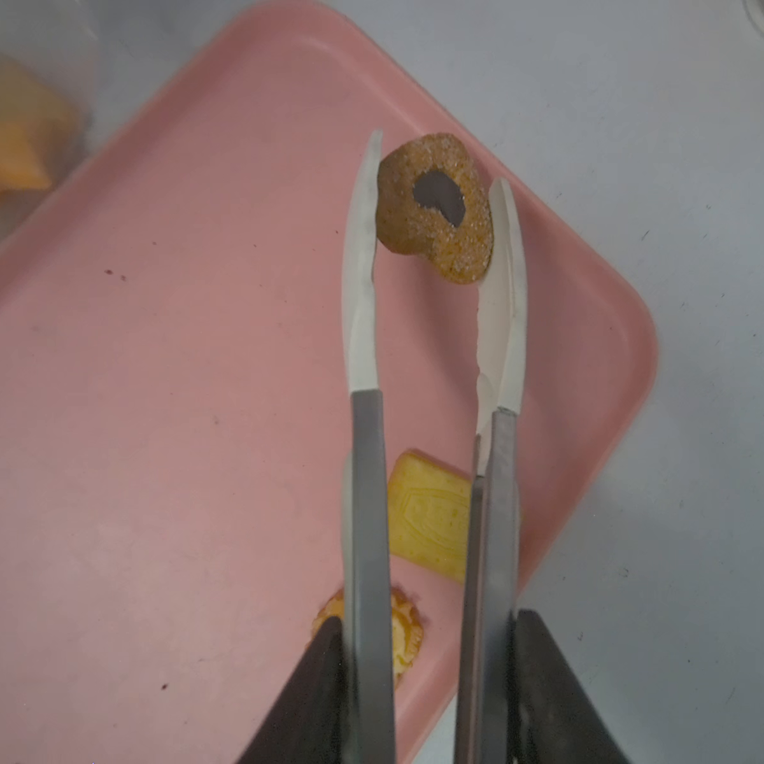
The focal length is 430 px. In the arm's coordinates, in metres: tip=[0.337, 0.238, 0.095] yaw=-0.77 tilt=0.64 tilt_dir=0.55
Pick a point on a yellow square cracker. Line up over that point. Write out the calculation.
Yellow square cracker: pixel (429, 516)
Going straight down, the gripper lands at: (419, 644)
Error right in the image: about 0.018 m
Error up in the image: about 0.020 m
Image right, in the arm's axes = (cos(yaw), sin(yaw)) = (cos(-0.77), sin(-0.77)) = (0.718, -0.696)
Image up, in the arm's axes = (-sin(yaw), cos(yaw)) = (0.696, 0.718)
Move = error right * image right + error up * image up = 0.018 * (0.718, -0.696) + 0.020 * (0.696, 0.718) = (0.027, 0.002) m
Goal = tip + move = (0.337, 0.238) + (0.027, 0.002) = (0.364, 0.240) m
Distance to move = sqrt(0.027^2 + 0.002^2) = 0.027 m
Lined up before the move (within 0.02 m)? 0.027 >= 0.02, so no
